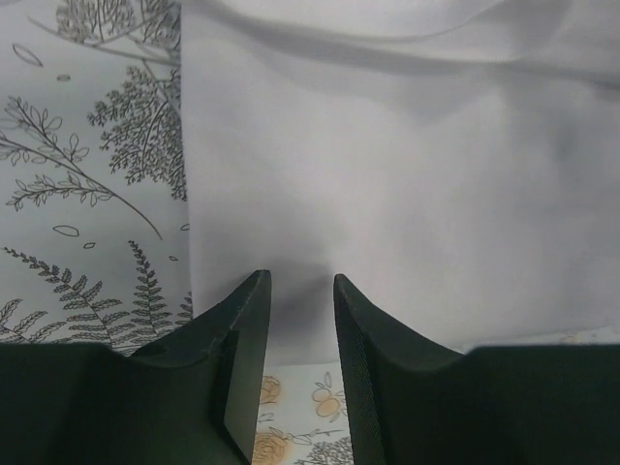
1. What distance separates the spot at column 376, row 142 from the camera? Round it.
0.16 metres
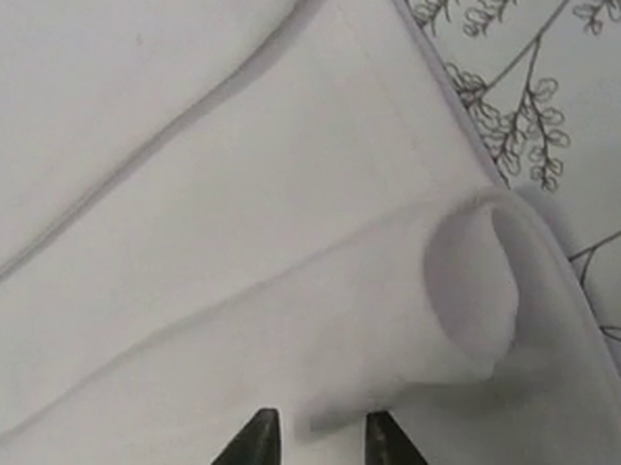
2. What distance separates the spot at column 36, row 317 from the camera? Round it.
0.23 metres
